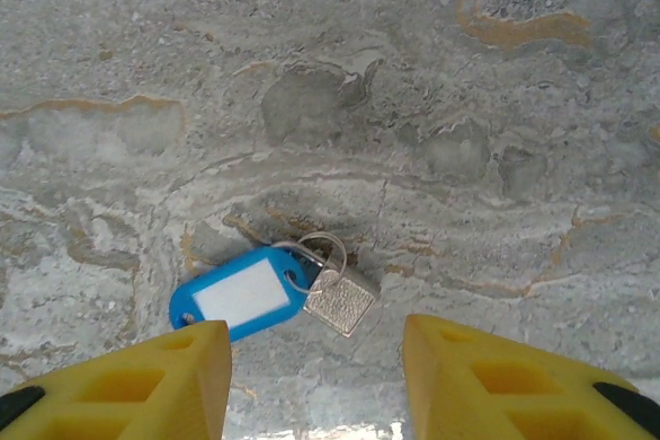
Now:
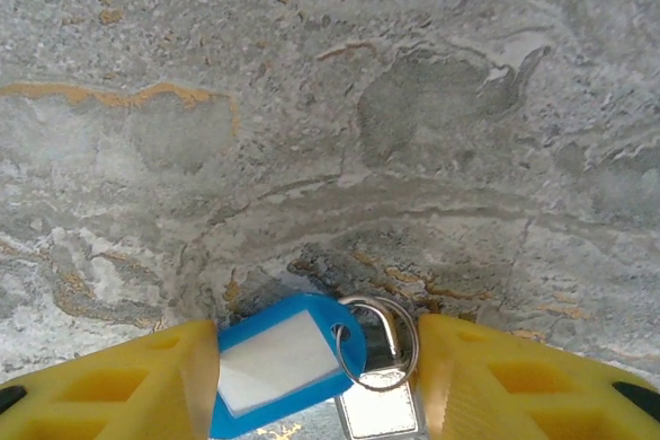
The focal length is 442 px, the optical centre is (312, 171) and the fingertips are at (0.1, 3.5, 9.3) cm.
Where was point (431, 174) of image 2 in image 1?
[314, 149]
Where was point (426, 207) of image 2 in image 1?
[312, 173]
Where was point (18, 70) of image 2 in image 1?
[50, 92]
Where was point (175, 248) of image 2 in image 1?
[147, 210]
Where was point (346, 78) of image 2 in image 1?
[252, 87]
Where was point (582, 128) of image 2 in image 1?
[412, 112]
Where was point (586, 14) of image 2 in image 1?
[403, 36]
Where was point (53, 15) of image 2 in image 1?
[72, 56]
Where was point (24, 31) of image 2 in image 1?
[54, 67]
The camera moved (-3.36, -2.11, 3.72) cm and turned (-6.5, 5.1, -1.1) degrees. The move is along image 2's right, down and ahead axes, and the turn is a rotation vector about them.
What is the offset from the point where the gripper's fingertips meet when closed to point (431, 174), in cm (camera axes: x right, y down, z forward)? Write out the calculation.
Match in image 1: (314, 149)
Lens distortion: small
Without the rotation = (314, 149) rotated by (6.5, -5.1, 1.1) degrees = (275, 98)
Shift in x = 275 − 431 = -156 px
Pixels from centre = 275 − 312 = -37 px
Depth = (focal length × move right − pixels from centre × move ahead) ÷ shift = (442 × (-3.36) − (-37) × 3.72) ÷ (-156) = (-1485.12 − (-137.64)) ÷ (-156) = -1347.48 ÷ (-156) = 8.6 cm
Right of the camera = (x − centre x) × depth ÷ focal length = (431 − 312) × 8.6 ÷ 442 = 2.3 cm
Down from the camera = (y − centre y) × depth ÷ focal length = (174 − 171) × 8.6 ÷ 442 = 0.1 cm
Offset = (right, down, depth) − fingertips = (2.3, 0.1, 8.6) − (0.1, 3.5, 9.3) = (2.2, -3.4, -0.7) cm
Between the fingers? no
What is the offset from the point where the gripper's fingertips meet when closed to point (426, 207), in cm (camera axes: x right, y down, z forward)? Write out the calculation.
Match in image 1: (312, 173)
Lens distortion: small
Without the rotation = (312, 173) rotated by (6.5, -5.1, 1.1) degrees = (273, 122)
Shift in x = 273 − 426 = -153 px
Pixels from centre = 273 − 312 = -39 px
Depth = (focal length × move right − pixels from centre × move ahead) ÷ shift = (442 × (-3.36) − (-39) × 3.72) ÷ (-153) = (-1485.12 − (-145.08)) ÷ (-153) = -1340.04 ÷ (-153) = 8.8 cm
Right of the camera = (x − centre x) × depth ÷ focal length = (426 − 312) × 8.8 ÷ 442 = 2.3 cm
Down from the camera = (y − centre y) × depth ÷ focal length = (207 − 171) × 8.8 ÷ 442 = 0.7 cm
Offset = (right, down, depth) − fingertips = (2.3, 0.7, 8.8) − (0.1, 3.5, 9.3) = (2.2, -2.8, -0.5) cm
Between the fingers? no
